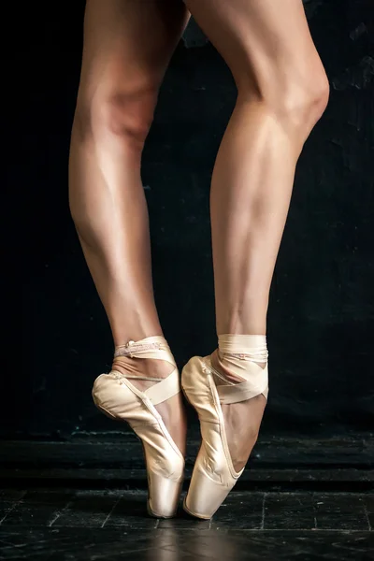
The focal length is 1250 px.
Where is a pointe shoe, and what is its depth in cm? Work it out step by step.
Pixel: (148, 422)
Edges: (129, 341), (170, 517)
Size in pixels = sqrt((170 - 129)^2 + (517 - 341)^2) = 181 px
Physical size ≈ 26.2 cm
Depth = focal length * physical size / size in pixels = 1250 * 26.2 / 181 = 180.9 cm
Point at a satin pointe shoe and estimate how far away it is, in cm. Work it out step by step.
Pixel: (211, 416)
Edges: (198, 517), (237, 336)
Size in pixels = sqrt((237 - 198)^2 + (517 - 336)^2) = 185 px
Physical size ≈ 26.4 cm
Depth = focal length * physical size / size in pixels = 1250 * 26.4 / 185 = 178.4 cm
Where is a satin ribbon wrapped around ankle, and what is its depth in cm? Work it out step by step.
Pixel: (241, 367)
Edges: (243, 335), (244, 400)
Size in pixels = sqrt((244 - 243)^2 + (400 - 335)^2) = 65 px
Physical size ≈ 9.2 cm
Depth = focal length * physical size / size in pixels = 1250 * 9.2 / 65 = 176.9 cm
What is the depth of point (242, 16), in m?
1.718
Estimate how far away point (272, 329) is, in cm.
215.1
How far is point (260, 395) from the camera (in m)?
1.779
